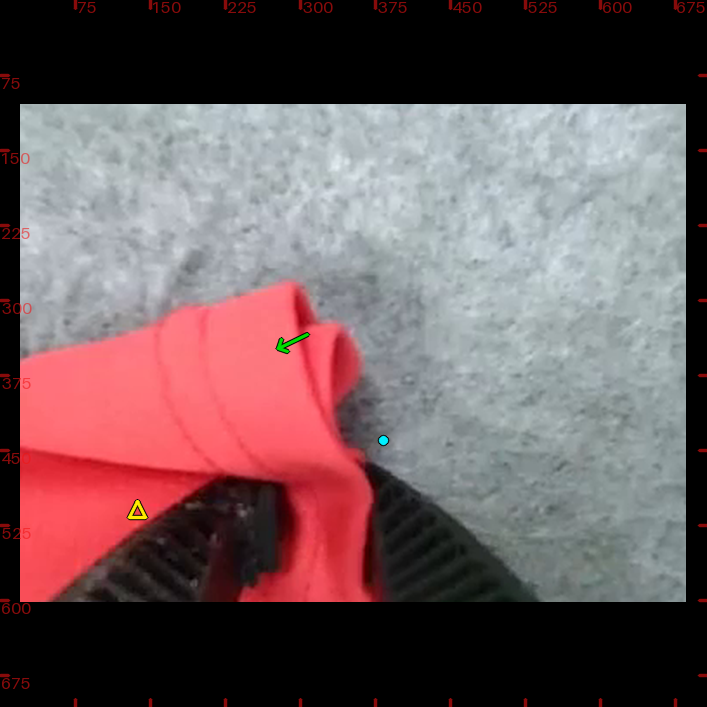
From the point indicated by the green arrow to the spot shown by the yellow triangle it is 0.04 m.
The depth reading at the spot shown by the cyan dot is 0.12 m.
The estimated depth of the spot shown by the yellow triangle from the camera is 0.12 m.
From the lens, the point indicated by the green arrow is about 0.11 m away.
